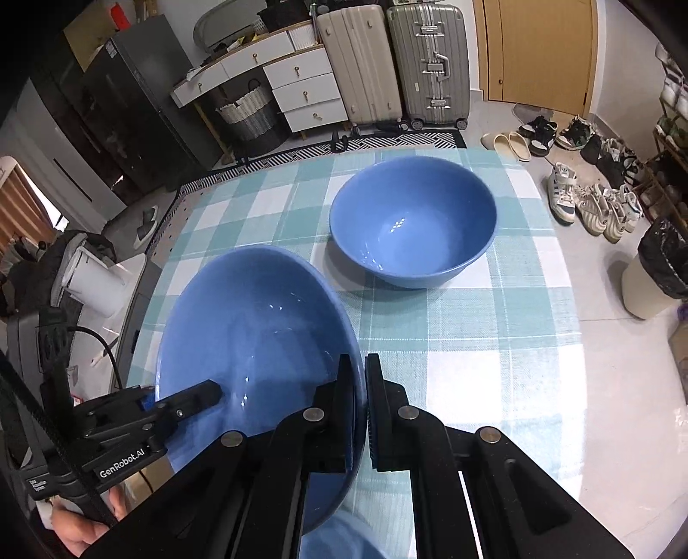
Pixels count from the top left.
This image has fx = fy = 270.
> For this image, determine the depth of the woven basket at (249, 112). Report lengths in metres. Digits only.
1.166
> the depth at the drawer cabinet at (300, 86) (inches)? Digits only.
40.6
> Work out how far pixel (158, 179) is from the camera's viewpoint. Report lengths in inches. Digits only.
62.3
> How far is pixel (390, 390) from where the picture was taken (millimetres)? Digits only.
94
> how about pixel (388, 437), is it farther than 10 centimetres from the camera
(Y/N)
N.
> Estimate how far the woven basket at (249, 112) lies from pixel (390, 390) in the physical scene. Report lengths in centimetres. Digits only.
167.0
